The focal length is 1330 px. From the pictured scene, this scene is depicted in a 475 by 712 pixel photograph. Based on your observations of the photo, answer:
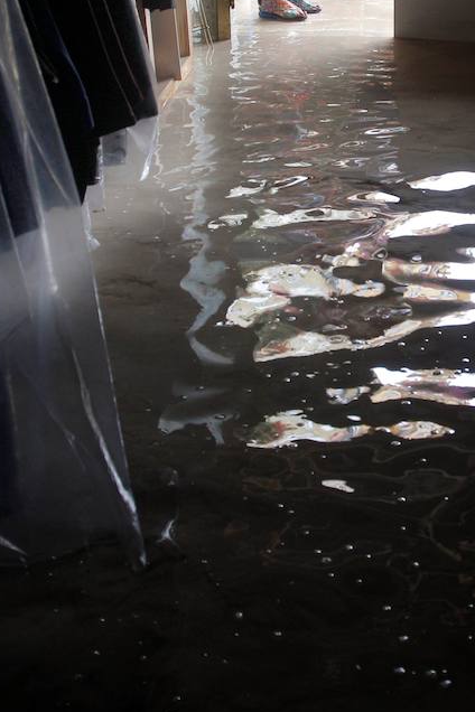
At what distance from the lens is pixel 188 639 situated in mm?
1739

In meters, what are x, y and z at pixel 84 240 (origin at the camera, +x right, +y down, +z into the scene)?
(-0.20, -0.15, 1.75)

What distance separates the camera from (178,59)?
14.4 ft

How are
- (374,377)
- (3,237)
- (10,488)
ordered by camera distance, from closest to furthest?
(3,237) < (10,488) < (374,377)

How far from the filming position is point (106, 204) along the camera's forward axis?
3.34m

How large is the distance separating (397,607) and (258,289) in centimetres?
111

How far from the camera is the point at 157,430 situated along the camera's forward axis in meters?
2.24

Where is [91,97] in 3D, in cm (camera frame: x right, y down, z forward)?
(-23, -41, 210)

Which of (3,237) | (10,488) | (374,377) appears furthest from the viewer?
(374,377)

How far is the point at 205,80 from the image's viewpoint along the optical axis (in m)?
4.48

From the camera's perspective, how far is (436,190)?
3295 millimetres

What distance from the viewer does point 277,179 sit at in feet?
11.3

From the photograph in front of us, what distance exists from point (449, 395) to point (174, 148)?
5.47ft

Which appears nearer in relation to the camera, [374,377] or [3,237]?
[3,237]

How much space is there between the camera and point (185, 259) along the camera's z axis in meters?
2.95

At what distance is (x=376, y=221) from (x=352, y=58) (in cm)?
173

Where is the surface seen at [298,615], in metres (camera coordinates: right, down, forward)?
(0.08, 0.33, 1.77)

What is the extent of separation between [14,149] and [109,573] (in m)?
0.64

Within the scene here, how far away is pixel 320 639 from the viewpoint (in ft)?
5.65

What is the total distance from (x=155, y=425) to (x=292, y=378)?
0.92ft

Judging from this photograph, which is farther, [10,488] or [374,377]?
[374,377]

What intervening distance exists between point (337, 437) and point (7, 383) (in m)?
0.67
